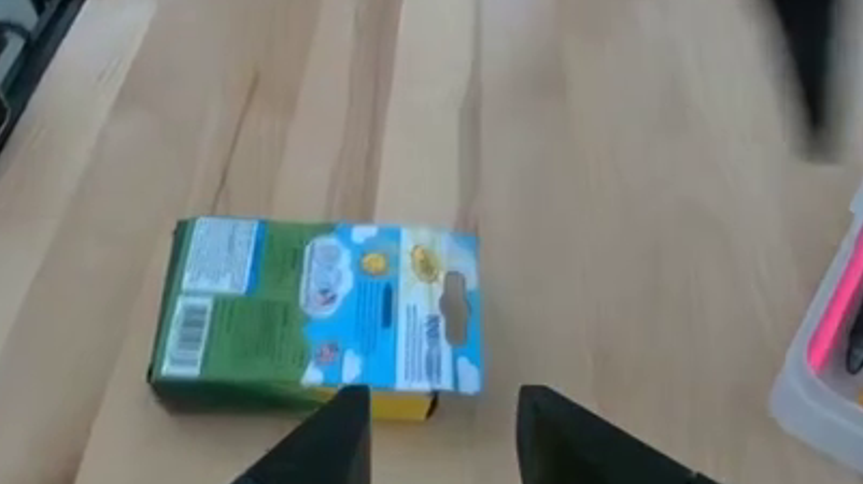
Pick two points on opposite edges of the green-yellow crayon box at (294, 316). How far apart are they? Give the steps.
True size ≈ 11.5 cm
Edges: (162, 311), (478, 325)
Apparent size = sqrt((478 - 162)^2 + (325 - 311)^2) = 316 px
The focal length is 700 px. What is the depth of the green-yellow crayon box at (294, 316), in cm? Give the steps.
Depth = focal length * true size / apparent size = 700 * 11.5 / 316 = 25.5 cm
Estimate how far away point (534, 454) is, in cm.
9.6
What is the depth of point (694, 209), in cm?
32.1
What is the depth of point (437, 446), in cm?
25.6
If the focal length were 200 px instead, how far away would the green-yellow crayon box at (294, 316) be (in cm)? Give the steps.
Depth = focal length * true size / apparent size = 200 * 11.5 / 316 = 7.3 cm
